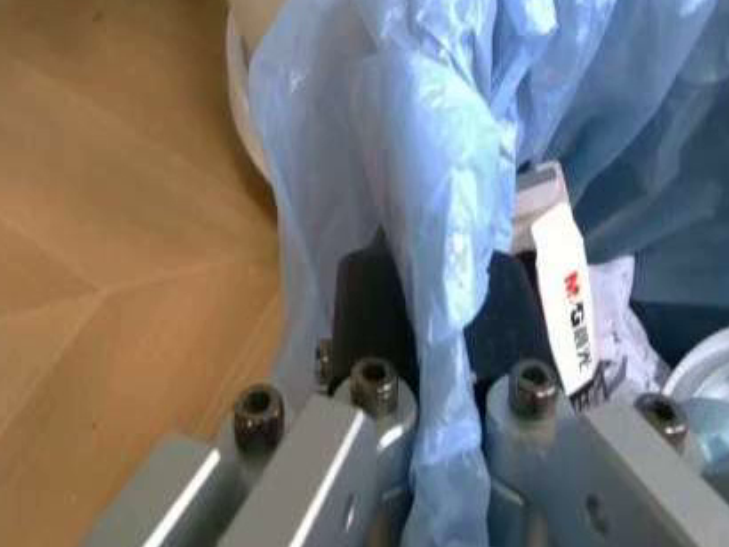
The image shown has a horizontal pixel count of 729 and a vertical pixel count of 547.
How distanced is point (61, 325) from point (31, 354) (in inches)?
1.18

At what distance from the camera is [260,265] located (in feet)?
1.886

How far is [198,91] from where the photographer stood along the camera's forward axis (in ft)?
2.240

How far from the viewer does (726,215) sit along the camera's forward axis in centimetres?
22.8

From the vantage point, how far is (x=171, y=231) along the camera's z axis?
587 millimetres

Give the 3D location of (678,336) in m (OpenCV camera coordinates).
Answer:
(0.138, 0.021, 0.250)

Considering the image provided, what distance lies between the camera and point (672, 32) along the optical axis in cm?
18.2

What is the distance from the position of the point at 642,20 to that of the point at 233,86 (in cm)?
45.0

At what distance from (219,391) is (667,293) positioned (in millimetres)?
374

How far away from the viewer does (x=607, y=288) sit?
10.11 inches

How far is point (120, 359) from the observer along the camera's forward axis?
1.701 ft

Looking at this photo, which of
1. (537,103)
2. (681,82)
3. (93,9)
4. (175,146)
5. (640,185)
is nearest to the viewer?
(537,103)

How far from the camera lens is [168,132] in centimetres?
64.9

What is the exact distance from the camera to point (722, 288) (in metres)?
0.237

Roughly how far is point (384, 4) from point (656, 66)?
0.125 metres

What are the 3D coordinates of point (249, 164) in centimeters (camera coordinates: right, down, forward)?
(-12.6, -9.2, 63.5)

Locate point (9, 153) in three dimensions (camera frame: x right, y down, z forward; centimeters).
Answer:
(-38.2, -9.8, 61.7)

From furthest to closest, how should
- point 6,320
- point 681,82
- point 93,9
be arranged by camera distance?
point 93,9 > point 6,320 > point 681,82

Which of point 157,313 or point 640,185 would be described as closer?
point 640,185

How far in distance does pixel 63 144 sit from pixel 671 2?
0.624 m

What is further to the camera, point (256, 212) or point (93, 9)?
point (93, 9)

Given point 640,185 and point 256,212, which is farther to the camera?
point 256,212

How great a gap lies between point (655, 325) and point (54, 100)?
655mm
